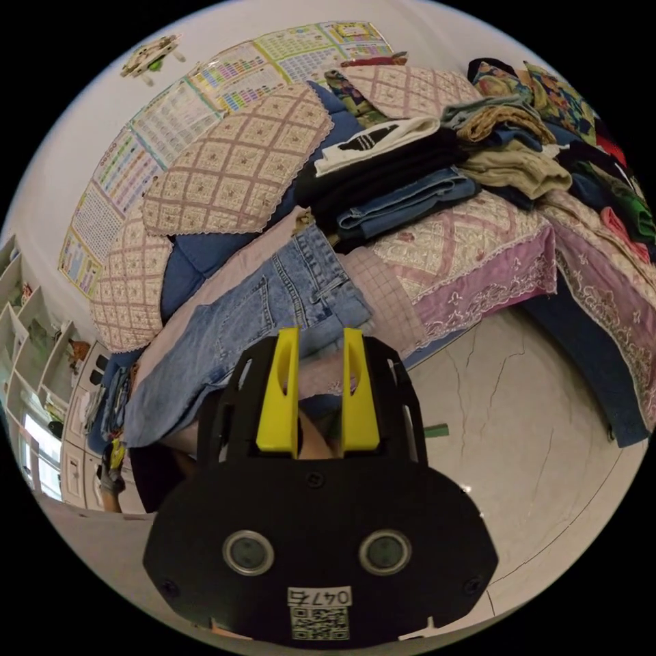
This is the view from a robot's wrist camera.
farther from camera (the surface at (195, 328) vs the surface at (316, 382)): the surface at (195, 328)
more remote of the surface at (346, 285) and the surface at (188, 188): the surface at (188, 188)
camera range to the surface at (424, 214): 413 mm
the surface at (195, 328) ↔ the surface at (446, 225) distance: 949 mm
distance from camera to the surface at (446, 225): 411 mm
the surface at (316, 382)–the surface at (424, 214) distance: 537 mm
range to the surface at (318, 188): 379 mm
